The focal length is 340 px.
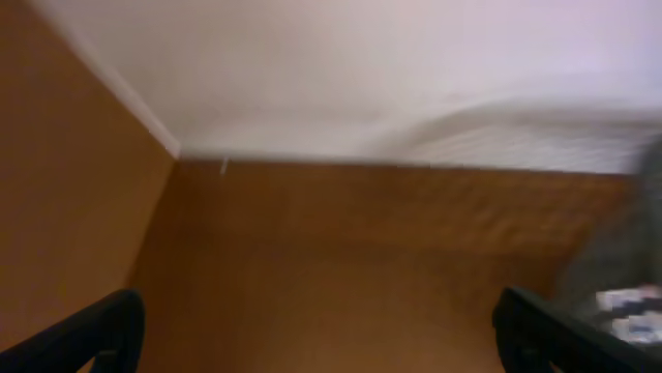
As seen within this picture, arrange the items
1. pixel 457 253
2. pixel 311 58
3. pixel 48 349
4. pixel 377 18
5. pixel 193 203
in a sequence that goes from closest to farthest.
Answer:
pixel 48 349 < pixel 377 18 < pixel 311 58 < pixel 457 253 < pixel 193 203

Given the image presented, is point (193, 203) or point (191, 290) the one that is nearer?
point (191, 290)

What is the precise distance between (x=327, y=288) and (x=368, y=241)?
99 millimetres

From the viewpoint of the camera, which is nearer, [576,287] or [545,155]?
[576,287]

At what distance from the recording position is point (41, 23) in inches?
16.51

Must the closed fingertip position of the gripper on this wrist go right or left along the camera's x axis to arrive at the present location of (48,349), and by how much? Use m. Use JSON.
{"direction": "left", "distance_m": 0.051}

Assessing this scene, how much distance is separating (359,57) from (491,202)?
0.324 metres

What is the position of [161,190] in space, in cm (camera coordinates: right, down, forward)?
(-33.3, 0.5, 65.4)

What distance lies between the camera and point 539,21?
0.341 m

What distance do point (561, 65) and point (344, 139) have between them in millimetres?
311

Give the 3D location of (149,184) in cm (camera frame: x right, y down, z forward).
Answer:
(-33.8, -0.4, 61.7)

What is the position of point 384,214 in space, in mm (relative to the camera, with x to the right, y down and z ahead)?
(88, 47, 569)

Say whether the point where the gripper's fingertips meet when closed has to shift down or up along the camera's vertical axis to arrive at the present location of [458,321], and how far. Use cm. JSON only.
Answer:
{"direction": "down", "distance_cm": 15.6}

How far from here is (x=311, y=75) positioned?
1.487 feet

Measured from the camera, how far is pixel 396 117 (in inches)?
19.70

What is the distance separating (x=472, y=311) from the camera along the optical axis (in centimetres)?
47.7

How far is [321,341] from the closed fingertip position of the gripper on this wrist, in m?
0.436

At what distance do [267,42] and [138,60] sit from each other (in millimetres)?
208

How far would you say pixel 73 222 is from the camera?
47.1cm

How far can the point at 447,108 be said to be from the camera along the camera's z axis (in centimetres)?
46.8

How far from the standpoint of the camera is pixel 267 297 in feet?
1.737

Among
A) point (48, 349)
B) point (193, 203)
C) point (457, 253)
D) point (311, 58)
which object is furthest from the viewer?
point (193, 203)

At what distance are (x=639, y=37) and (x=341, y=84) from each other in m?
0.323

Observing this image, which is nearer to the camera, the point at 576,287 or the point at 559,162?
the point at 576,287

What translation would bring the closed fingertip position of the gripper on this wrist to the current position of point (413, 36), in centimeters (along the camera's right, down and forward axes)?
(9.3, -20.4, 28.4)

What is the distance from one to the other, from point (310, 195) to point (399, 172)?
16.5 centimetres

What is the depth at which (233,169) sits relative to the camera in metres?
0.662
